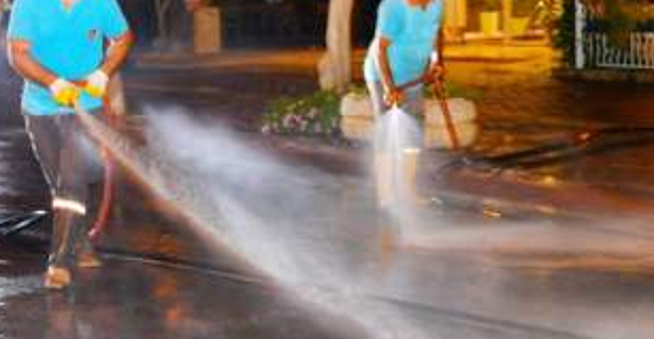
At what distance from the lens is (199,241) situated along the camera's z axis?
10443mm

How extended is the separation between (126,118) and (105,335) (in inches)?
440

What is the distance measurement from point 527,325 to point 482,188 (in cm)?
473

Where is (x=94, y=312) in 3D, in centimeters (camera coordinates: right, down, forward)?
(-119, 73, 834)

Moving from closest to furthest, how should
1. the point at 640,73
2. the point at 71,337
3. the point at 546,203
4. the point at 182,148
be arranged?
1. the point at 71,337
2. the point at 546,203
3. the point at 182,148
4. the point at 640,73

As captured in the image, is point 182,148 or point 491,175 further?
point 182,148

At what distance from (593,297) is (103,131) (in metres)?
2.79

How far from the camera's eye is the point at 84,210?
895cm

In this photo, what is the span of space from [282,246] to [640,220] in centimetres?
251

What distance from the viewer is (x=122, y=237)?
35.0 ft

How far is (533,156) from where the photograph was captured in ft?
46.9

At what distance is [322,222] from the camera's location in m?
11.1

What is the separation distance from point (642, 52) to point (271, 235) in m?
12.5

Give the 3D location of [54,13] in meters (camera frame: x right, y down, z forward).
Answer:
(-1.46, -0.83, 8.73)

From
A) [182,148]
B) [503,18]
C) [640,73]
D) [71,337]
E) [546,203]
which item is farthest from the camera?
[503,18]

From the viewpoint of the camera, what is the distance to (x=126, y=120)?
18561 mm

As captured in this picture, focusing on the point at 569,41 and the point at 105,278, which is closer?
the point at 105,278

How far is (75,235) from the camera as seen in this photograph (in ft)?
29.4

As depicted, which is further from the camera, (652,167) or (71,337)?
(652,167)

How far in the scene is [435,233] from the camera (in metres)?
10.5

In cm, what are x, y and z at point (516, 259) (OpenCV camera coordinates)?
(112, 53, 962)

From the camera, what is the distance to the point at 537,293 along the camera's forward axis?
339 inches

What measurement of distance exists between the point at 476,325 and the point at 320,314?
82 centimetres
